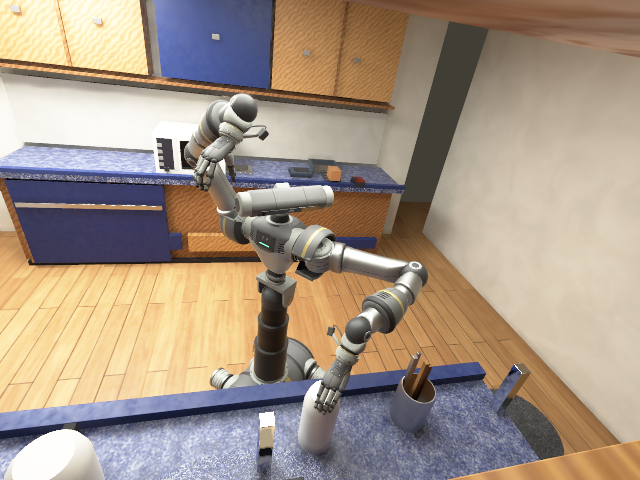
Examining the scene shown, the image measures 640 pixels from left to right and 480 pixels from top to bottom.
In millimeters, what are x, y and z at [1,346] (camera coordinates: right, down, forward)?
(-2181, 729, 2253)

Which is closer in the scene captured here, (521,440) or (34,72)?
(521,440)

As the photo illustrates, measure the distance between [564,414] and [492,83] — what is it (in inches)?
119.00

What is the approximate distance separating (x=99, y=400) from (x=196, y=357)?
600 millimetres

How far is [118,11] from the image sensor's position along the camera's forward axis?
251.3cm

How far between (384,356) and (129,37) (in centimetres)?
324.1

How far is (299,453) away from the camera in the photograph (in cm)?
102.1

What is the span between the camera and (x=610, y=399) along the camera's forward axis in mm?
2300

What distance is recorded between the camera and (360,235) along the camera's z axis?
3636 millimetres

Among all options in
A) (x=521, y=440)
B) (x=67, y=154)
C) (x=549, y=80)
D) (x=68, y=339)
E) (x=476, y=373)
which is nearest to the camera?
(x=521, y=440)

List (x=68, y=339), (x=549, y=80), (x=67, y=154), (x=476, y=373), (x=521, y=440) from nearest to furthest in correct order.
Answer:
(x=521, y=440) → (x=476, y=373) → (x=68, y=339) → (x=549, y=80) → (x=67, y=154)

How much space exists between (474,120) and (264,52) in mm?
2326

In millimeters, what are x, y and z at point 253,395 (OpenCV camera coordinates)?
(-227, 531, 1124)

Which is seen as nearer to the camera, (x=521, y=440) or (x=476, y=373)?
(x=521, y=440)

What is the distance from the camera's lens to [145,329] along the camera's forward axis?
2538mm

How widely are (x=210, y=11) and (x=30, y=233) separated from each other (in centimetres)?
239.0

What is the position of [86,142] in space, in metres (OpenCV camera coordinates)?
(-2.182, -0.911, 3.074)

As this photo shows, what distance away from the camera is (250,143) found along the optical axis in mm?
3397

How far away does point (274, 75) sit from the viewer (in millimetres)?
2994

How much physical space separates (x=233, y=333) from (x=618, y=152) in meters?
3.067

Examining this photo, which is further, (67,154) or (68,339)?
(67,154)

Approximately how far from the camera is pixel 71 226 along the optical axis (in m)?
2.848

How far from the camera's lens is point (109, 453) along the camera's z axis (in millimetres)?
954
